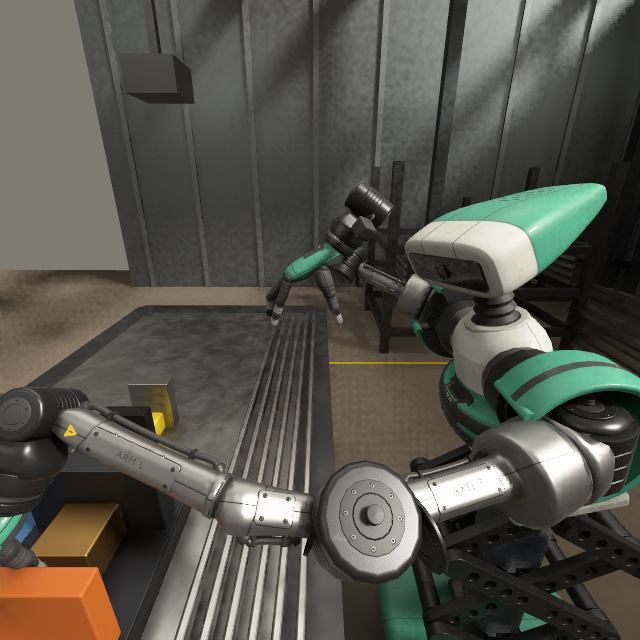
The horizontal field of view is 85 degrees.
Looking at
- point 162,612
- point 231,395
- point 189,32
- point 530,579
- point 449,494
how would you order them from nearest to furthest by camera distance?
point 449,494, point 162,612, point 530,579, point 231,395, point 189,32

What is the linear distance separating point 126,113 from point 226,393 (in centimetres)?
431.7

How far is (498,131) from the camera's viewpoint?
13.001 ft

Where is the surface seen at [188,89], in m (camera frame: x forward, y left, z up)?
(1.736, 0.660, 1.157)

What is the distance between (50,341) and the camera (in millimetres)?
3058

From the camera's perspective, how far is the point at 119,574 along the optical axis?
1.567ft

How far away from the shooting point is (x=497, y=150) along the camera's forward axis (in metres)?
4.036

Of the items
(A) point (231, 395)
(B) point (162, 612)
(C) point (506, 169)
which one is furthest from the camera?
(C) point (506, 169)

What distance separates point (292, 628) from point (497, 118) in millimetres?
4834

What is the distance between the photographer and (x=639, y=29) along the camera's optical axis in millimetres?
3614

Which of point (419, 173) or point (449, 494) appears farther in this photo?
point (419, 173)

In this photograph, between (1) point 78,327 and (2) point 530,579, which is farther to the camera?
(1) point 78,327

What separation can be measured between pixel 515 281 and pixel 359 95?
4166 mm

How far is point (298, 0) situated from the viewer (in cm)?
351.8

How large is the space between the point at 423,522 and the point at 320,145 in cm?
430.5

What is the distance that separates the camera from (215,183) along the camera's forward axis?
4162 mm

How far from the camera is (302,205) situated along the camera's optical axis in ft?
13.971

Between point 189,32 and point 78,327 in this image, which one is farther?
point 189,32

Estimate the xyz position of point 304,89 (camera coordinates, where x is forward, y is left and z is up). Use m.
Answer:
(3.805, 0.171, 2.536)

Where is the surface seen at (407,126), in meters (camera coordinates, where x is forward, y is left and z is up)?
(3.942, -0.997, 2.205)

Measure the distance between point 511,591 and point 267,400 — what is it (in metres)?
0.635

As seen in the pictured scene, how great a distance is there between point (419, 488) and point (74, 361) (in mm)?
1185

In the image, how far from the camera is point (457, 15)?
9.767 feet
